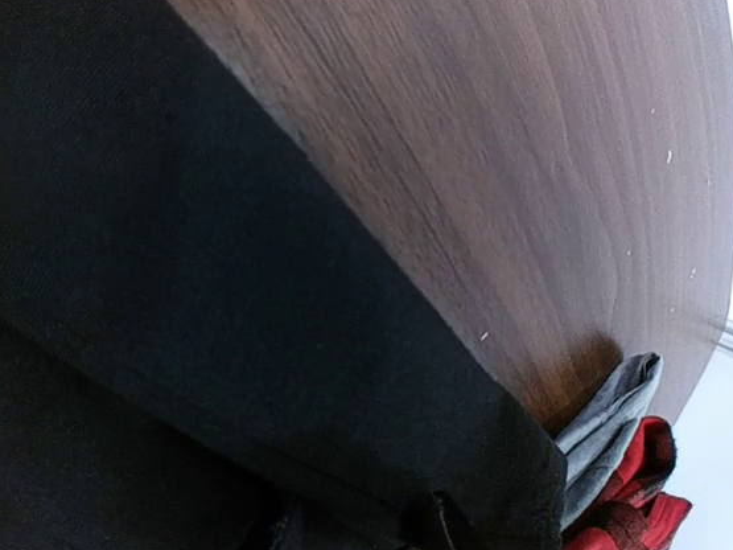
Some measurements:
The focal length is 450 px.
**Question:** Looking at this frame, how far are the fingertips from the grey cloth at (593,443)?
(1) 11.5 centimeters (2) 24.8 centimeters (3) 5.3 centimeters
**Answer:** (1)

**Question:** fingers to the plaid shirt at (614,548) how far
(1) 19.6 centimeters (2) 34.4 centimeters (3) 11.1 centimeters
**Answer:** (3)

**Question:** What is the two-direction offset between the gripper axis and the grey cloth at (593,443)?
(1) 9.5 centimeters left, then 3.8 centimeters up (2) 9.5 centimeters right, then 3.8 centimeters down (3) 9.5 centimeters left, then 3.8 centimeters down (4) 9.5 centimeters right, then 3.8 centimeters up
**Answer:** (2)

